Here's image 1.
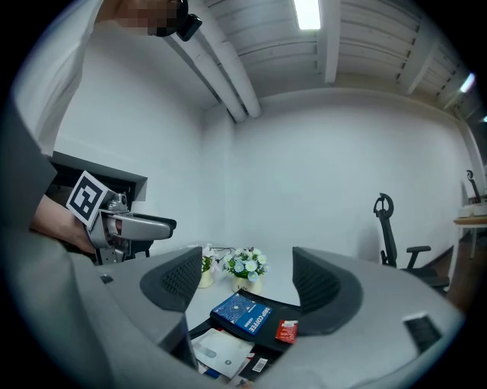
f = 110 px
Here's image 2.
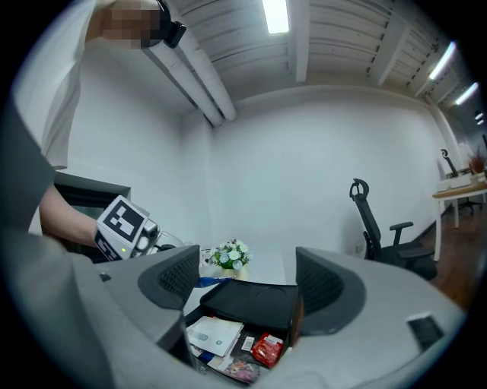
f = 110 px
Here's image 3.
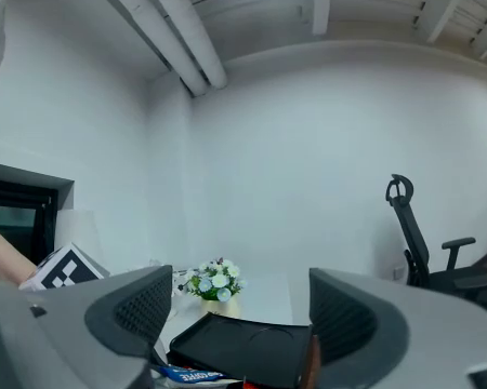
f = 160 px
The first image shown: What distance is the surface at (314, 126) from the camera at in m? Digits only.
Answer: 1.093
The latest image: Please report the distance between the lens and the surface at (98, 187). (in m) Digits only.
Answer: 0.822
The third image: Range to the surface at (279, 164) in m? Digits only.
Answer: 1.234
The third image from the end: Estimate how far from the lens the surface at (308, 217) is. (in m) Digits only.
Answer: 1.027
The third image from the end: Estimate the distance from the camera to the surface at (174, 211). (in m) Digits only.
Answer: 0.986
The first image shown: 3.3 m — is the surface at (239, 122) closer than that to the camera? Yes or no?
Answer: Yes
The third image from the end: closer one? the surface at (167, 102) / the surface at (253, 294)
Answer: surface at (253, 294)
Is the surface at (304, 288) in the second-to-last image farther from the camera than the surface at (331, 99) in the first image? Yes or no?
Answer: No
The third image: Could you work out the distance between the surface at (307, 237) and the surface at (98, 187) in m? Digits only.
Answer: 1.469
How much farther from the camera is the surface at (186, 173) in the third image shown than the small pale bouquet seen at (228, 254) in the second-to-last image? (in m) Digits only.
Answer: 0.810
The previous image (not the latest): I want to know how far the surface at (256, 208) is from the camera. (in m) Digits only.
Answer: 1.247
